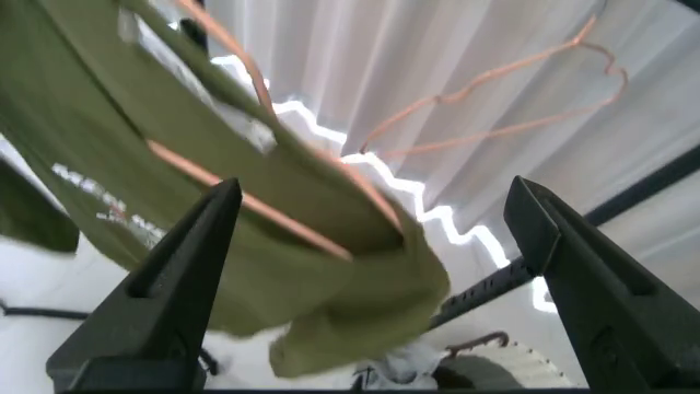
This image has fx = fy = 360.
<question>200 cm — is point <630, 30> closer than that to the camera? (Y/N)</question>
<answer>Y</answer>
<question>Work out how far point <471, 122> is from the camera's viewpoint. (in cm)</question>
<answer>112.4 cm</answer>
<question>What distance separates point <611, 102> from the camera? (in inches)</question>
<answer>34.3 in</answer>
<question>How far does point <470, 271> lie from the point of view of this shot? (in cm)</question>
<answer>135.8 cm</answer>
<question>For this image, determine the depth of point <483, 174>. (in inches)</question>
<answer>47.9 in</answer>
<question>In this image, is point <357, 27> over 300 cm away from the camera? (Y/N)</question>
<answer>N</answer>
